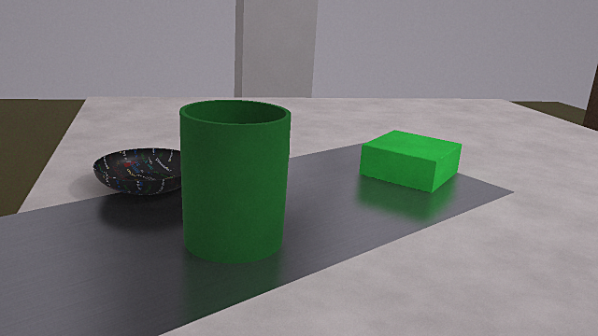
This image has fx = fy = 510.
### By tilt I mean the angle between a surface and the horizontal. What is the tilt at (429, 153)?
roughly 0 deg

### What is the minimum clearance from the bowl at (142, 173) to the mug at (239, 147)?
roughly 0.051 meters

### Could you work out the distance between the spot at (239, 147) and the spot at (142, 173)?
roughly 0.228 meters

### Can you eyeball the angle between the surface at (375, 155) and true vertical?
roughly 0 deg

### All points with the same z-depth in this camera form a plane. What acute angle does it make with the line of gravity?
roughly 19 deg

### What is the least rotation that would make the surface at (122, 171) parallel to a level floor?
roughly 31 deg

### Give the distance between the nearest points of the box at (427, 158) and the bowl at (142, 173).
roughly 0.186 meters

